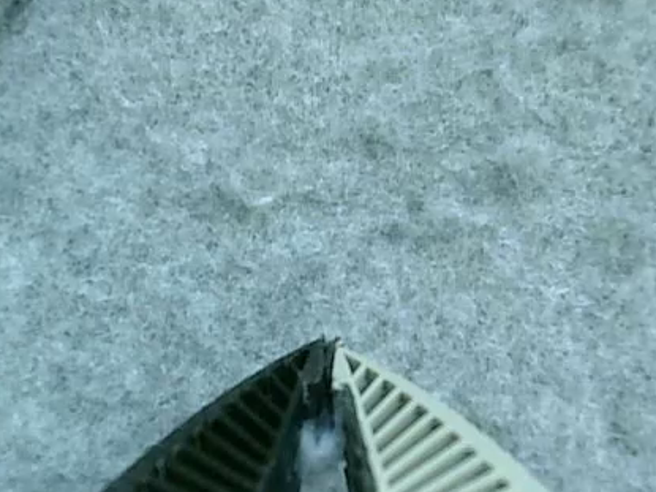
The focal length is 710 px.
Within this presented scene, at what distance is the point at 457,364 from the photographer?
0.14 m

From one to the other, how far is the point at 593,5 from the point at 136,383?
12.0cm

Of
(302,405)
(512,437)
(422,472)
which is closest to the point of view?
(422,472)

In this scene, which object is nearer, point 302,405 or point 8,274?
point 302,405

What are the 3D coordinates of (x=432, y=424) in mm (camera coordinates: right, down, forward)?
(15, 26, 104)

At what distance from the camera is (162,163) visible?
0.15m

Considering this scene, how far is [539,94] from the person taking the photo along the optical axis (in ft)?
0.48

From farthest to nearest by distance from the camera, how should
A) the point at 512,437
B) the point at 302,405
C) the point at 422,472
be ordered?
the point at 512,437
the point at 302,405
the point at 422,472

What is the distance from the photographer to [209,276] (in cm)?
14.5

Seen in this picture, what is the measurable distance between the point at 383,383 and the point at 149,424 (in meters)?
0.05

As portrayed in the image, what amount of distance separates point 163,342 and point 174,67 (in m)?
0.06

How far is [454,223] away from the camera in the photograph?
14.3 centimetres

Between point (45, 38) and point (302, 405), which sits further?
point (45, 38)

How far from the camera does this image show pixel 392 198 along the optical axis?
0.475ft

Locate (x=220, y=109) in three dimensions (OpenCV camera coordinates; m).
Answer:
(-0.022, -0.028, 0.148)

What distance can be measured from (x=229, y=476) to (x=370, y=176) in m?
0.07

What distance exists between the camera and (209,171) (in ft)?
0.48

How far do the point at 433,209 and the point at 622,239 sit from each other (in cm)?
3.8

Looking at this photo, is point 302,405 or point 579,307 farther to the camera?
point 579,307

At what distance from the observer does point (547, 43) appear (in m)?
0.15

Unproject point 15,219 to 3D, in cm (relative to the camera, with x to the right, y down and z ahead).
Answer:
(-6.3, -0.5, 14.8)

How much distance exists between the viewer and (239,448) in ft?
0.34

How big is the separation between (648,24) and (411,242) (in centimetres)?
6.6
